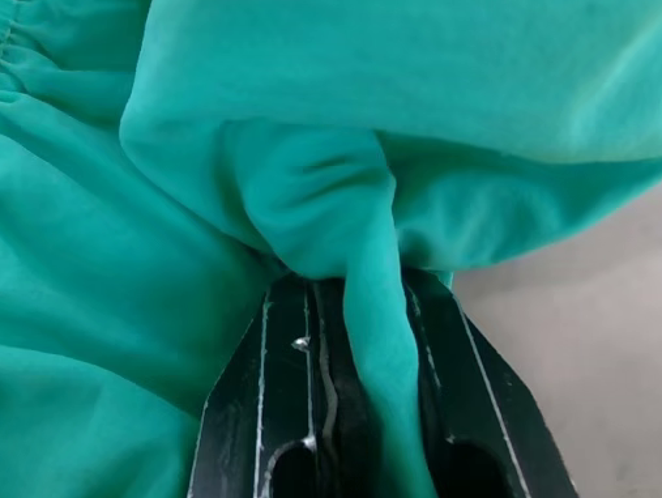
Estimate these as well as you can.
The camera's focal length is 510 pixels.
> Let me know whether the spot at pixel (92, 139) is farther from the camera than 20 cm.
no
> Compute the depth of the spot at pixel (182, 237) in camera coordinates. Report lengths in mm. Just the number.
87
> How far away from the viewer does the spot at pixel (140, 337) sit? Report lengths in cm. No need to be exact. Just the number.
8
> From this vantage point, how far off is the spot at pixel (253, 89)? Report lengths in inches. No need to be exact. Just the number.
3
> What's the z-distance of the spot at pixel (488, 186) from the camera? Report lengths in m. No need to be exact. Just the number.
0.08
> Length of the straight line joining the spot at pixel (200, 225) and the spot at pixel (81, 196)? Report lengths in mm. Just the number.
21
